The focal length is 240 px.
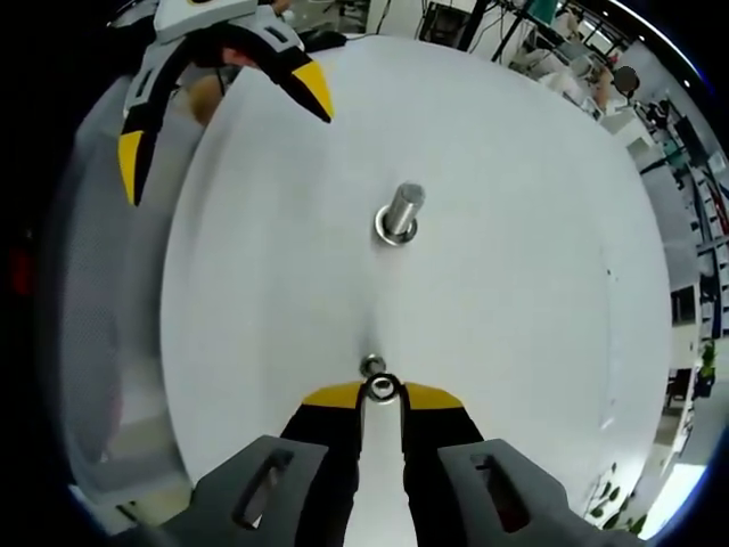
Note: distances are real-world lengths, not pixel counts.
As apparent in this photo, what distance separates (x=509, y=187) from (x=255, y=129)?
305mm

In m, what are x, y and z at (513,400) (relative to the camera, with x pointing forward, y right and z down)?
(0.193, 0.142, 0.124)

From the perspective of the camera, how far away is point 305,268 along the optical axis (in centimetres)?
19.4

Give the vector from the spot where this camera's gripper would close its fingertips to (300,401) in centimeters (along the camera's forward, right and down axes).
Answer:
(4.8, -6.4, 3.9)

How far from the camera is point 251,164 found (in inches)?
8.15

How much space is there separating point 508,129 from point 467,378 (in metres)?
0.34

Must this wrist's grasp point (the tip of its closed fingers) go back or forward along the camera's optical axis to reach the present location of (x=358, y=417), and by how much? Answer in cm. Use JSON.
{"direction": "back", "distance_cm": 5.2}

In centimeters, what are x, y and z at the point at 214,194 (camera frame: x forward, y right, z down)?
(19.7, -16.2, -8.6)

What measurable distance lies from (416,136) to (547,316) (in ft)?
0.81

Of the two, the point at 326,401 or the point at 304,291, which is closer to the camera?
the point at 326,401

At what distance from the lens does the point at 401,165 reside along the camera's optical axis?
0.734 feet

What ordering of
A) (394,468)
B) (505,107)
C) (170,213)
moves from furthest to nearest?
(505,107), (170,213), (394,468)

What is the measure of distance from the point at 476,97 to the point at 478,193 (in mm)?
200

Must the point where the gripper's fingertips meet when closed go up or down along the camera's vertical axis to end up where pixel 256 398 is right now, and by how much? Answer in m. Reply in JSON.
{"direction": "down", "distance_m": 0.039}

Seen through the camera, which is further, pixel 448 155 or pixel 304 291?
pixel 448 155

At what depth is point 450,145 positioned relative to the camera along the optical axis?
0.24 m

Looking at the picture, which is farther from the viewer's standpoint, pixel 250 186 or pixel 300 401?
pixel 250 186

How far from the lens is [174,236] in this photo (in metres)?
0.18

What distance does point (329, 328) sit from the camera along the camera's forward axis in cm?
18.8

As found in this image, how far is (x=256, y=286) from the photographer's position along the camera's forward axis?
0.19 m

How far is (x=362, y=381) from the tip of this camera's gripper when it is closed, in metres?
0.06

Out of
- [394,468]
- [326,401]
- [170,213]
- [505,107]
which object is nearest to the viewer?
[326,401]

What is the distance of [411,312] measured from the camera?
19.8cm

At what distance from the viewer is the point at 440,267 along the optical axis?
0.21 m

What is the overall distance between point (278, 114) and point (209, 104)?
133mm

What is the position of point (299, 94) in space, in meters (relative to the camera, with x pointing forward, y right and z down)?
(0.124, -0.051, -0.126)

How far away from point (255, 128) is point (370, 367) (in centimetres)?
28.1
